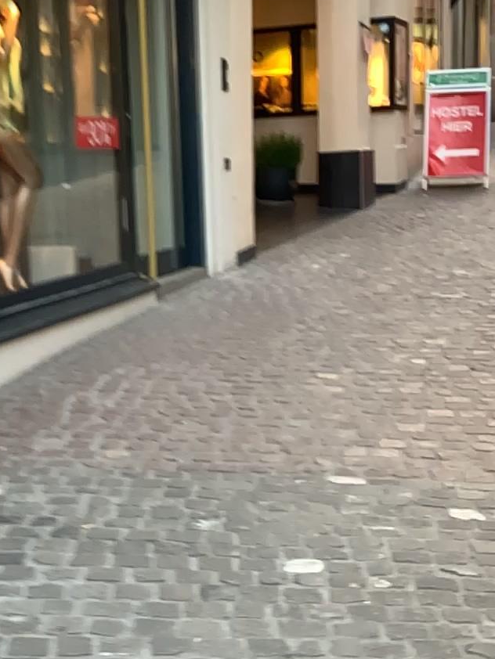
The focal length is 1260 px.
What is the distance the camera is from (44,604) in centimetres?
302

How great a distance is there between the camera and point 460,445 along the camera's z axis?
171 inches

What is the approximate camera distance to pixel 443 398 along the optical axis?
4933mm

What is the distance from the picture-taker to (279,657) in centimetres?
278

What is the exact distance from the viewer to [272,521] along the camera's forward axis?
11.9ft
